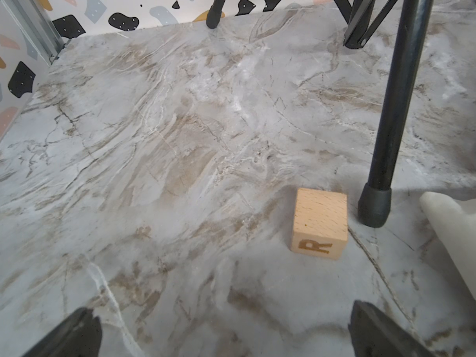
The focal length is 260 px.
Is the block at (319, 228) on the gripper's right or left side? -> From what I can see, right.
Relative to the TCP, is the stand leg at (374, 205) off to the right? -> Yes.
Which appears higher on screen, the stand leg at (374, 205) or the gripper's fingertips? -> The stand leg at (374, 205) is higher in the picture.
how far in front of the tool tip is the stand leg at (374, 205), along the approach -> Still 7.2cm.
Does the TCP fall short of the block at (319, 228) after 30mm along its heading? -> Yes.
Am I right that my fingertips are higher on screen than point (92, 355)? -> Yes.
